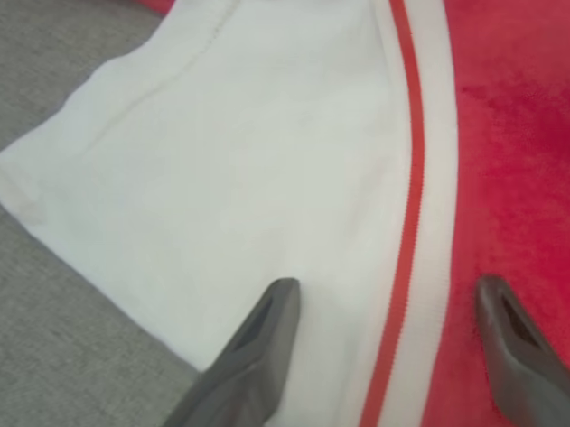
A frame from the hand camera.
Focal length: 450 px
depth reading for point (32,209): 13.8 centimeters
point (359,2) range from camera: 14.3 centimeters
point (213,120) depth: 14.1 centimeters
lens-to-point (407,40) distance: 13.2 centimeters
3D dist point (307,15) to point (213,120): 4.5 centimeters
